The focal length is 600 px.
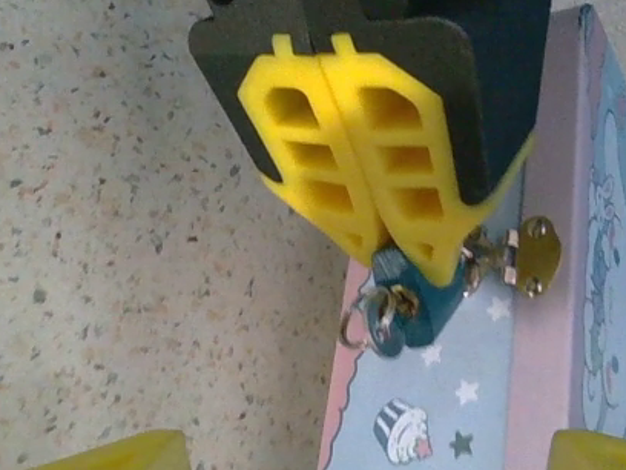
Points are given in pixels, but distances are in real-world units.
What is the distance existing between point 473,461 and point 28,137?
0.477 feet

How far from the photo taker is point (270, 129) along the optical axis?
0.115m

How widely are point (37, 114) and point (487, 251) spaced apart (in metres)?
0.129

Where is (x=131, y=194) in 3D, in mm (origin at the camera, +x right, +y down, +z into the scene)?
(-55, -12, 187)

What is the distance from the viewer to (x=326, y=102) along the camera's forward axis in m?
0.102

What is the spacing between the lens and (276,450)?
0.673ft

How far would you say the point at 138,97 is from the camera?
192mm

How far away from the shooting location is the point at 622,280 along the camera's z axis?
0.180 meters

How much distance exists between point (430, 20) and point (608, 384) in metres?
0.127

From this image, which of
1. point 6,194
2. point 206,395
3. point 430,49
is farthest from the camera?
point 206,395

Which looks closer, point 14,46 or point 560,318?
point 560,318

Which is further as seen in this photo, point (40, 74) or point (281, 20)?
point (40, 74)

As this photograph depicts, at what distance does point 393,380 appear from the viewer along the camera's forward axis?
160mm

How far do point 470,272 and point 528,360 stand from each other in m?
0.026

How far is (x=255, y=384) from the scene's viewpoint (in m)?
0.204

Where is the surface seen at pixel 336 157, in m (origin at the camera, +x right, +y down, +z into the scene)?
(0.005, -0.014, 0.113)

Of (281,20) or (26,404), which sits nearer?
(281,20)

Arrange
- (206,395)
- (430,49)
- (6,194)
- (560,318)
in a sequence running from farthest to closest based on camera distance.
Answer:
(206,395), (6,194), (560,318), (430,49)

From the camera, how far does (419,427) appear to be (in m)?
0.152

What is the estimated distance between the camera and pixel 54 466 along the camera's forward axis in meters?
0.081

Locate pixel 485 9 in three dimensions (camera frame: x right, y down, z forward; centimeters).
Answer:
(2.6, -3.3, 8.7)

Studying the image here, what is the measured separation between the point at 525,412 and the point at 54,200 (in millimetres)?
137
